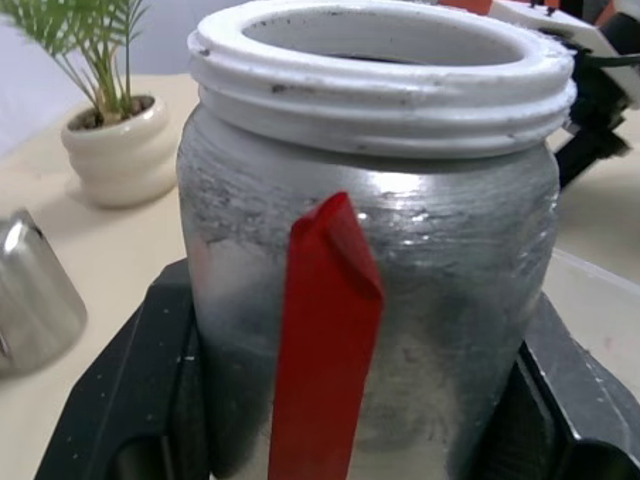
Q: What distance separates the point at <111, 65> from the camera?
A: 19.9 inches.
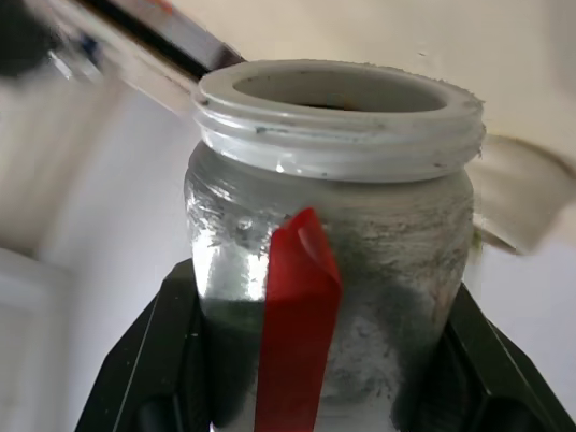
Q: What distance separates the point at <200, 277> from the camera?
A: 2.6 inches.
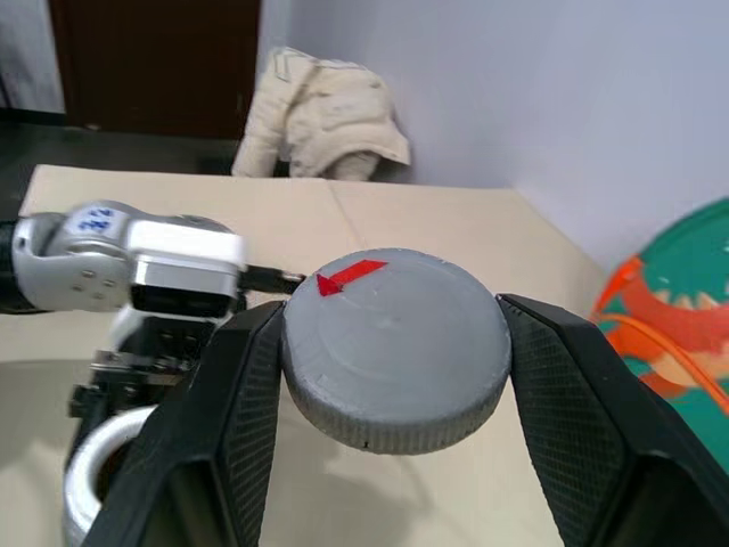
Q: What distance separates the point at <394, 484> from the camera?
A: 13.6 inches.
